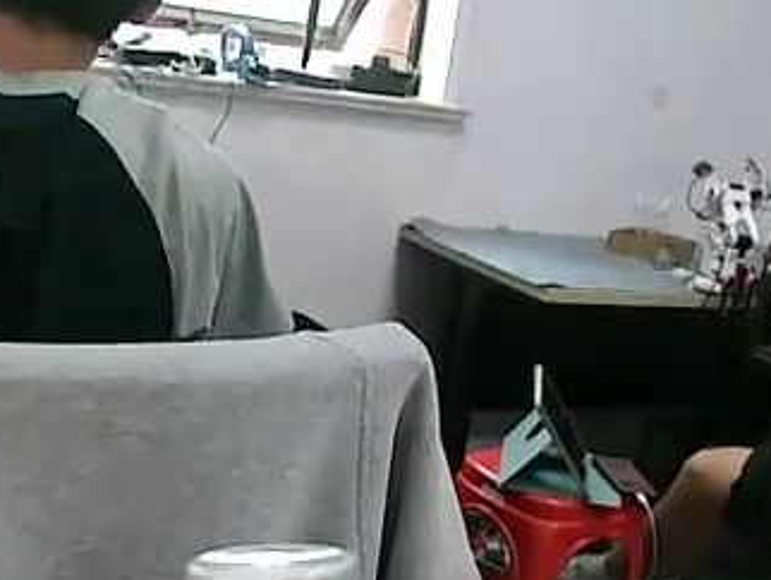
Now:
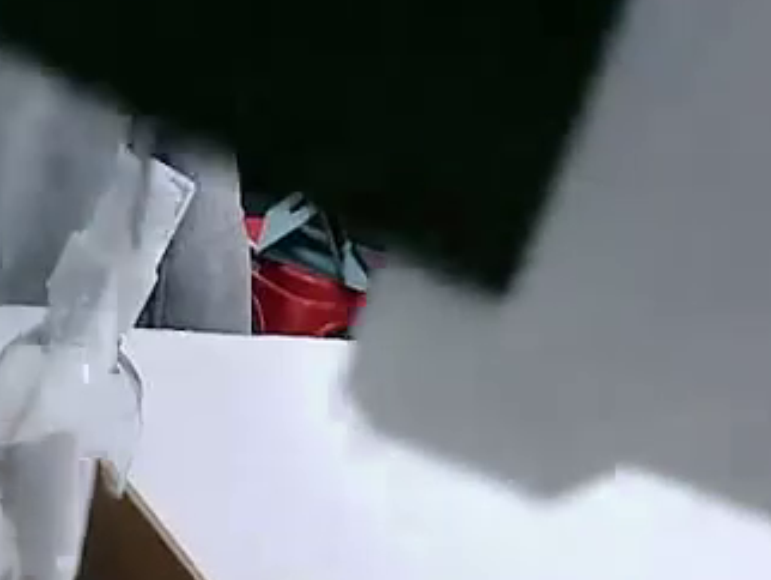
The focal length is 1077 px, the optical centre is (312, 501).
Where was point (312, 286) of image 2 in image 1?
[558, 508]
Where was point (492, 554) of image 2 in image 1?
out of view
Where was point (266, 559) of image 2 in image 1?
out of view
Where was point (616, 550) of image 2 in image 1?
out of view
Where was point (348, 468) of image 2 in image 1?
out of view
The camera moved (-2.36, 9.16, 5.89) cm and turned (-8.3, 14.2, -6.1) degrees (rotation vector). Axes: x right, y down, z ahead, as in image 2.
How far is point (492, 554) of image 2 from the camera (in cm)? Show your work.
In image 1: out of view, so can't triangulate
Depth: about 46.3 cm
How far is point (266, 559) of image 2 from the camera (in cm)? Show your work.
In image 1: out of view, so can't triangulate
Depth: about 40.5 cm
